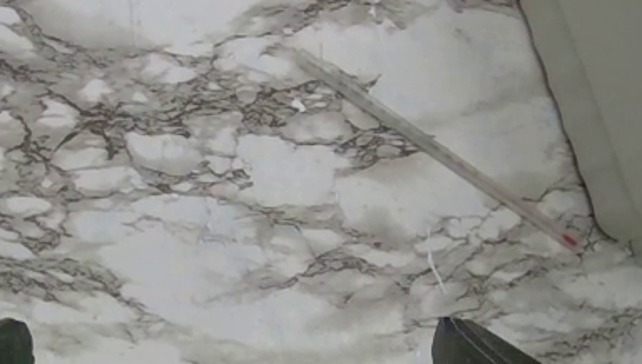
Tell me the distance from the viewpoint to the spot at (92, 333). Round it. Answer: Approximately 13 in.
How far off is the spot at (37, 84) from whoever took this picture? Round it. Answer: Approximately 14 in.
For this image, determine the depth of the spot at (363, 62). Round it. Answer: Approximately 17 in.
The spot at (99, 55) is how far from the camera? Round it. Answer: Approximately 15 in.
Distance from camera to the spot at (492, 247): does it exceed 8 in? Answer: Yes.
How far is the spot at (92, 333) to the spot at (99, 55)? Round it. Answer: Approximately 6 in.
